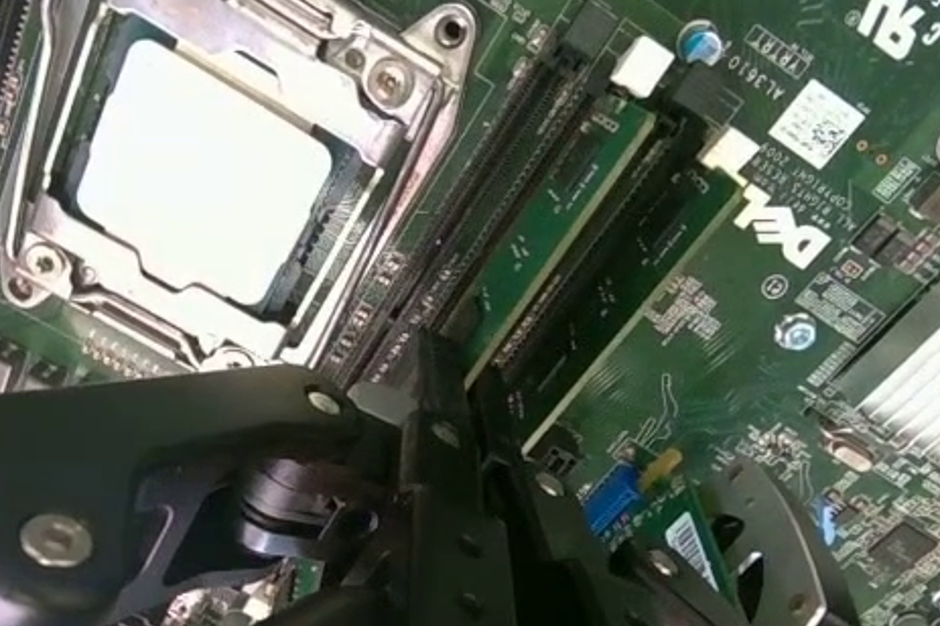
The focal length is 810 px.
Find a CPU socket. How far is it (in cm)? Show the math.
Position in the image: (234, 135)
Edge pixels: (27, 106), (415, 204)
Size in the image = sqrt((415 - 27)^2 + (204 - 106)^2) = 400 px
True size ≈ 8.0 cm
Depth = focal length * true size / size in the image = 810 * 8.0 / 400 = 16.2 cm
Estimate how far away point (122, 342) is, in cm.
18.7
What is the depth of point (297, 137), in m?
0.153
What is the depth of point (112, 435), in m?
0.090
